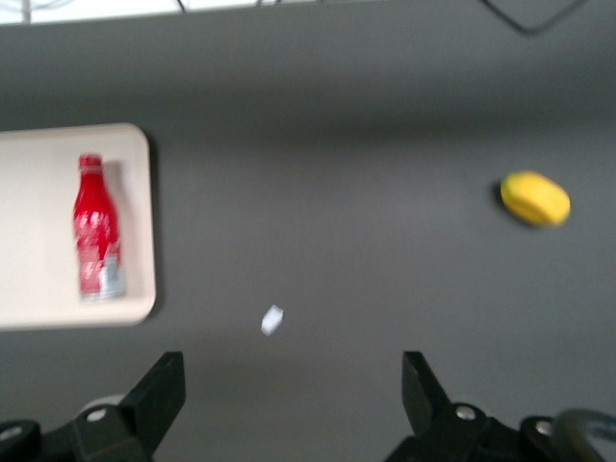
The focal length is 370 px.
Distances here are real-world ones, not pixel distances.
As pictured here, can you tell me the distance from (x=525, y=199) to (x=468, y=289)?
0.448ft

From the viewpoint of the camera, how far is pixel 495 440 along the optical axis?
9.0cm

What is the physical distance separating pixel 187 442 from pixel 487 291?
460 millimetres

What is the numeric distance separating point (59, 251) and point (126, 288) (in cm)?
11.1

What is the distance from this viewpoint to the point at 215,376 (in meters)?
0.508

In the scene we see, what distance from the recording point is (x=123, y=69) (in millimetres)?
524

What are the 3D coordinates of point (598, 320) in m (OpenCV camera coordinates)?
(0.385, 0.119, 0.495)

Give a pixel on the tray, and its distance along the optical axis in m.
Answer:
[38, 231], 0.521 m

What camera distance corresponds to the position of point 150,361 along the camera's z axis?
1.677 feet

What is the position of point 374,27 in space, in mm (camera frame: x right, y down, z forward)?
(88, -287, 518)

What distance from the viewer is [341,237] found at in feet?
1.672

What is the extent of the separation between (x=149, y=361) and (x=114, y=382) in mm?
58

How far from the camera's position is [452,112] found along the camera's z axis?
510mm

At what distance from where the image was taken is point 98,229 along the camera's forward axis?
486mm

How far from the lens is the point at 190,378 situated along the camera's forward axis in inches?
20.03
